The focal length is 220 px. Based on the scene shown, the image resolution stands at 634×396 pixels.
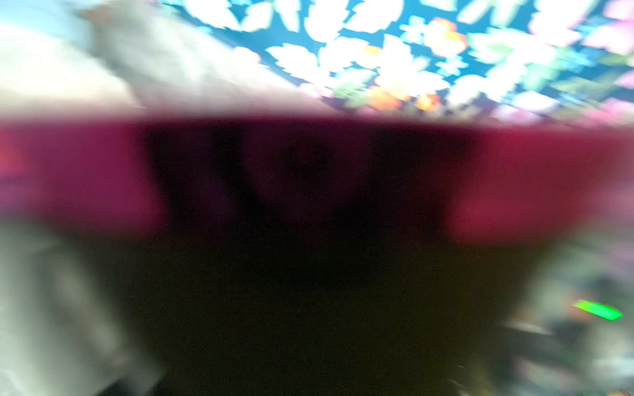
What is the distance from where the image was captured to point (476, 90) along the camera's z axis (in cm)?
40.2

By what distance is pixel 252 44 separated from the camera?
355 mm

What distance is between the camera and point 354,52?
0.360 meters

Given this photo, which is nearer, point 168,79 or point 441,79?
point 168,79

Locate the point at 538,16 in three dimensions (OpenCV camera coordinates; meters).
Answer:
(0.320, -0.237, 0.306)

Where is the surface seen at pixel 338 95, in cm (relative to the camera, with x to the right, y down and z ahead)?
(6.2, -18.7, 42.5)

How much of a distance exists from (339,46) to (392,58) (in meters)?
0.091

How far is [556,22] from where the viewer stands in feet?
1.018

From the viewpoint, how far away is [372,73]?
38.7 centimetres

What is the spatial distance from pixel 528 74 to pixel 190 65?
0.535 meters

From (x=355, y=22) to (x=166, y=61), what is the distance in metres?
0.268

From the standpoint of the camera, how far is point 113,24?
0.263m

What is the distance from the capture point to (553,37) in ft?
1.069

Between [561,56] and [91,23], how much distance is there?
651 mm

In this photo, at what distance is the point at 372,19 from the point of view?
323 millimetres

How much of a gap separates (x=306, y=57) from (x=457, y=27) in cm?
22.6

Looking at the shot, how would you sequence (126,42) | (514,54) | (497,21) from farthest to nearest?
(514,54), (497,21), (126,42)

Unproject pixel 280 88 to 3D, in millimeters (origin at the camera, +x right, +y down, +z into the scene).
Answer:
(-44, -173, 371)

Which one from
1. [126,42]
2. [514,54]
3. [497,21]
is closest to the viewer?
[126,42]

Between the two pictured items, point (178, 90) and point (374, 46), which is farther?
point (374, 46)

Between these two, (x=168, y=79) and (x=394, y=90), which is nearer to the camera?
(x=168, y=79)

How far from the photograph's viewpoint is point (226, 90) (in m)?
0.314

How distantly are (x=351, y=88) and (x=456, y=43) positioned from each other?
16.7 cm
